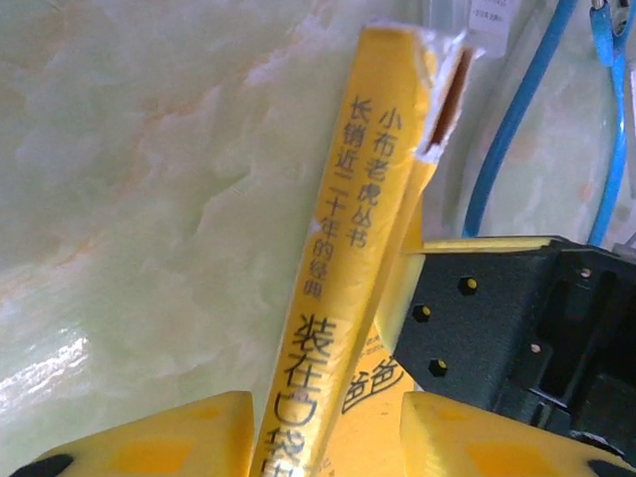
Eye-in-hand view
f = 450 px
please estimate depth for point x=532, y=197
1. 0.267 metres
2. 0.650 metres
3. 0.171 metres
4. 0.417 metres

1

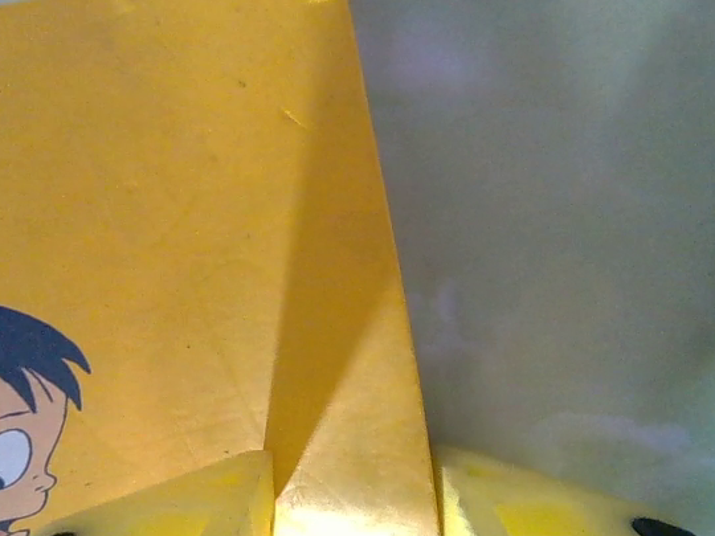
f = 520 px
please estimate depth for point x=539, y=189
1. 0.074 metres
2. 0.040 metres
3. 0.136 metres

1

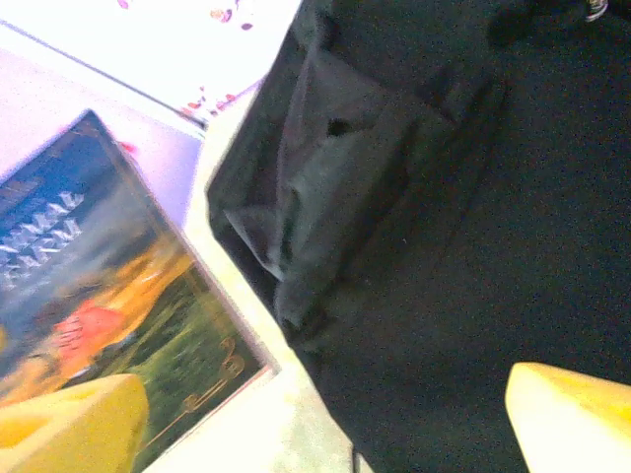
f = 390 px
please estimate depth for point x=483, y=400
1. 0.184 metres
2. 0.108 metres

1

